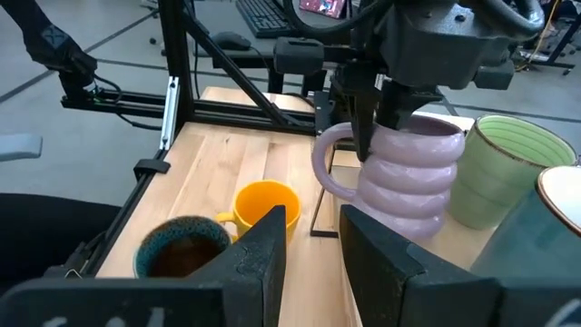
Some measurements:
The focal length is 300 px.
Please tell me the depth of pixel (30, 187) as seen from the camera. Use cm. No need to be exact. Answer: About 149 cm
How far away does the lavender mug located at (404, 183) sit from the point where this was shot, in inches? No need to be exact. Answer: About 10 in
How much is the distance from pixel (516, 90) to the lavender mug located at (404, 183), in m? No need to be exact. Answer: About 3.84 m
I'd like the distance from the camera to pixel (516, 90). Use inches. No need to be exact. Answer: About 124 in
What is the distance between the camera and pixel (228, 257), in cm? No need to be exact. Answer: About 7 cm
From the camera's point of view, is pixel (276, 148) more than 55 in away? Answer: No
